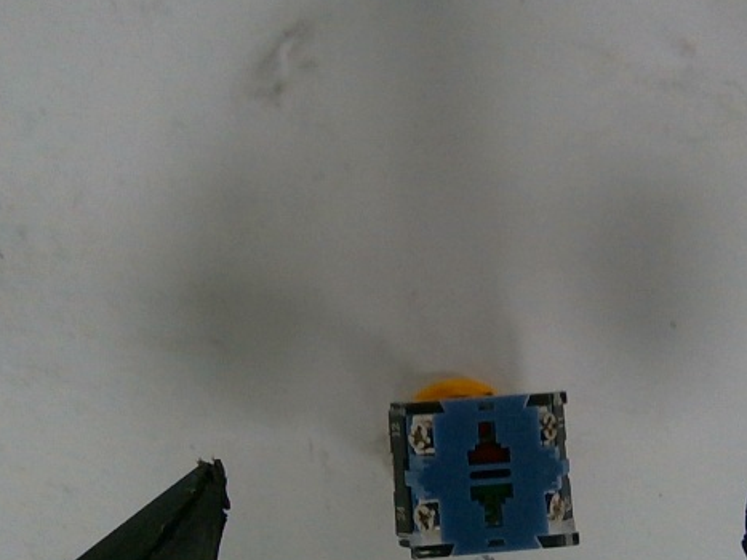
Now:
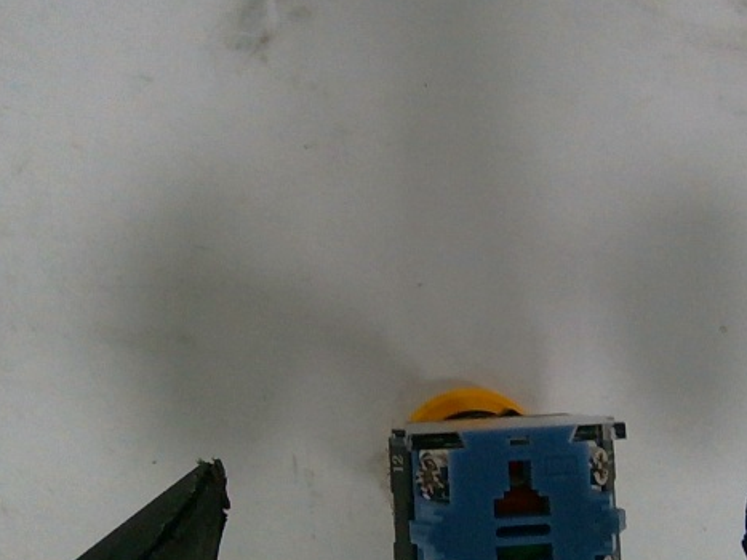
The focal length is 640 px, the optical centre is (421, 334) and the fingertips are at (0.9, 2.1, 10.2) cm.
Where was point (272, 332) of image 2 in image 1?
[289, 334]
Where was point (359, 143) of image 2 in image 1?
[360, 174]
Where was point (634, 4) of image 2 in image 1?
[591, 50]
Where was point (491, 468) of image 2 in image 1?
[465, 427]
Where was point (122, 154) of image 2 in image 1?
[160, 188]
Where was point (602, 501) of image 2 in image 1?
[549, 451]
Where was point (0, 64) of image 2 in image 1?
[57, 115]
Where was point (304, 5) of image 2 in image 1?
[311, 58]
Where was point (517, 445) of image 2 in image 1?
[484, 410]
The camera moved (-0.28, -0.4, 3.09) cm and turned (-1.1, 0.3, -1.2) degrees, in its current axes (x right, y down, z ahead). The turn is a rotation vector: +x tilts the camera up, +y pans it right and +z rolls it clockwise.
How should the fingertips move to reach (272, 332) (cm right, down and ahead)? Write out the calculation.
Match in image 1: (289, 334)
Lens distortion: small
Without the rotation = (289, 334) rotated by (1.1, -0.3, 1.2) degrees = (286, 319)
Disparity in x = 286 - 272 = 14 px
Pixels from centre = 286 - 421 = -135 px
Depth = (focal length * move right - pixels from centre * move ahead) / disparity = (640 * (-0.28) - (-135) * 3.09) / 14 = (-179.2 - (-417.15)) / 14 = 237.95 / 14 = 17.0 cm
Right of the camera = (x - centre x) * depth / focal length = (272 - 421) * 17.0 / 640 = -4.0 cm
Down from the camera = (y - centre y) * depth / focal length = (332 - 334) * 17.0 / 640 = -0.1 cm
From the fingertips = (right, down, depth) - fingertips = (-4.0, -0.1, 17.0) - (0.9, 2.1, 10.2) = (-4.9, -2.2, 6.8) cm
If I closed now, would that point be between the fingertips? no
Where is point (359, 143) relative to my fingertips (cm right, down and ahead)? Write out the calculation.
Match in image 1: (360, 174)
Lens distortion: small
Without the rotation = (360, 174) rotated by (1.1, -0.3, 1.2) degrees = (360, 160)
Disparity in y = 160 - 143 = 17 px
Pixels from centre = 160 - 334 = -174 px
Depth = (focal length * move down - pixels from centre * move ahead) / disparity = (640 * (-0.4) - (-174) * 3.09) / 17 = (-256 - (-537.66)) / 17 = 281.66 / 17 = 16.6 cm
Right of the camera = (x - centre x) * depth / focal length = (359 - 421) * 16.6 / 640 = -1.6 cm
Down from the camera = (y - centre y) * depth / focal length = (143 - 334) * 16.6 / 640 = -5.0 cm
From the fingertips = (right, down, depth) - fingertips = (-1.6, -5.0, 16.6) - (0.9, 2.1, 10.2) = (-2.5, -7.1, 6.4) cm
If I closed now, would that point be between the fingertips? no
